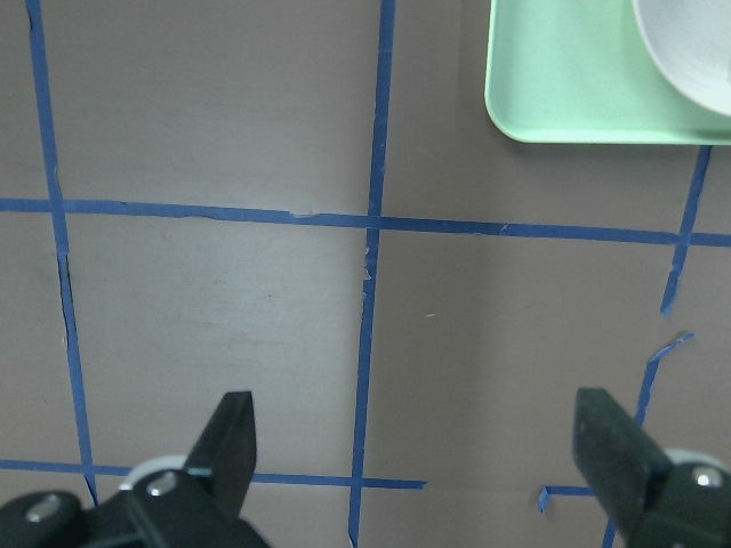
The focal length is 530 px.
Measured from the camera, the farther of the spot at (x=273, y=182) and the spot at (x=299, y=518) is the spot at (x=299, y=518).
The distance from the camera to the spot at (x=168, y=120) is 0.381 m.
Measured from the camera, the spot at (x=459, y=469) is 0.472 m away.
